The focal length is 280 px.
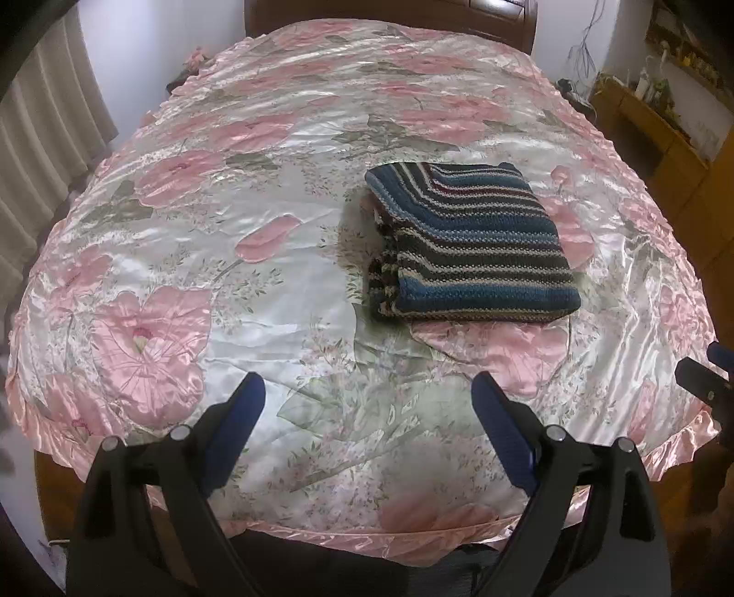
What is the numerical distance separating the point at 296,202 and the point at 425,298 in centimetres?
25.6

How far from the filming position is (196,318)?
0.946 ft

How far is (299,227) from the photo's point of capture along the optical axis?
37.7 centimetres

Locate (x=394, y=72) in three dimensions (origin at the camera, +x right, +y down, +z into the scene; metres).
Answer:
(0.089, -0.791, 0.732)

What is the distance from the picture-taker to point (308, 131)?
518 mm

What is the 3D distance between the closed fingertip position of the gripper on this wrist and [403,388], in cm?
15.5

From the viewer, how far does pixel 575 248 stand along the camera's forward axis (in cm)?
36.3

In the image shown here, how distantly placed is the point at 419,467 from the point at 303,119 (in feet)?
2.258

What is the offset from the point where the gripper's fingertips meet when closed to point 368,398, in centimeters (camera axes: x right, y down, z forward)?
(0.0, 5.9, 13.5)

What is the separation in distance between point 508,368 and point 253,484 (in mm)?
294

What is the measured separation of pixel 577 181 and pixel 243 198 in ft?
2.229

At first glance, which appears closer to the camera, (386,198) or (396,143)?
(386,198)

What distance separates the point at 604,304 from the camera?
0.315 metres

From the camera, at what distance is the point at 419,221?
0.988 feet

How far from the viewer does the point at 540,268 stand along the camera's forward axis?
298 millimetres

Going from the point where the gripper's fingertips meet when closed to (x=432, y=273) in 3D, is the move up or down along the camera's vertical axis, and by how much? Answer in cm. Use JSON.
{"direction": "up", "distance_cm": 6.6}

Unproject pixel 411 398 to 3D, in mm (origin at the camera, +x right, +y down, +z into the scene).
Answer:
(43, 95, 267)

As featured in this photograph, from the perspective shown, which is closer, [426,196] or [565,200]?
[426,196]

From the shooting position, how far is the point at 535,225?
12.29 inches

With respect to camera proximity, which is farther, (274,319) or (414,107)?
(414,107)

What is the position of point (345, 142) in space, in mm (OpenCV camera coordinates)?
(-47, -324, 507)

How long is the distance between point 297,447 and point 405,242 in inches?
9.07

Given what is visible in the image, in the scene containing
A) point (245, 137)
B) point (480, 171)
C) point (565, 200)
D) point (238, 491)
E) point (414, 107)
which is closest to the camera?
point (238, 491)

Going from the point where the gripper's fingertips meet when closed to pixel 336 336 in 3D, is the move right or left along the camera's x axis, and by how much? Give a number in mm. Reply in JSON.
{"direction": "left", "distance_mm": 34}

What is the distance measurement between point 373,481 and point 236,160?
1.874ft

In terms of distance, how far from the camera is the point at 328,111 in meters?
0.570

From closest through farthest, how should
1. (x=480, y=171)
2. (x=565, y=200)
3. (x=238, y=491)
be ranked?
(x=238, y=491), (x=480, y=171), (x=565, y=200)
